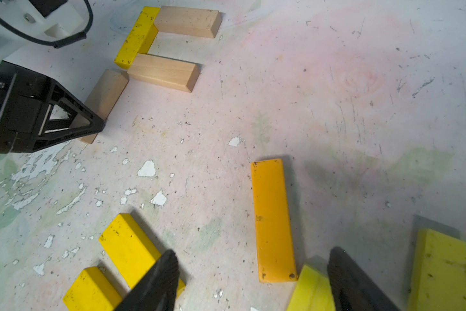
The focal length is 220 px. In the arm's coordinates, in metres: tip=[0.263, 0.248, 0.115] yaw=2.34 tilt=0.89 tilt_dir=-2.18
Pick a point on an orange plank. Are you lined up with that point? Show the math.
Orange plank: pixel (272, 220)
Spot straight below the gripper: (272, 245)
Offset right in the picture ≈ 0.001 m
Offset up in the picture ≈ 0.017 m
Picture right, in the arm's axes = (cos(yaw), sin(yaw)) = (cos(2.34), sin(2.34)) = (-0.696, 0.718)
Picture up, in the arm's axes = (-sin(yaw), cos(yaw)) = (-0.718, -0.696)
Move = offset right · picture right + offset up · picture up = 0.001 · (-0.696, 0.718) + 0.017 · (-0.718, -0.696) = (-0.013, -0.011) m
New position = tip + move = (0.263, 0.248) + (-0.013, -0.011) = (0.250, 0.237) m
Distance to move = √((-0.013)² + (-0.011)²) = 0.017 m
Lined up (within 0.02 m)? 0.017 < 0.02, so yes
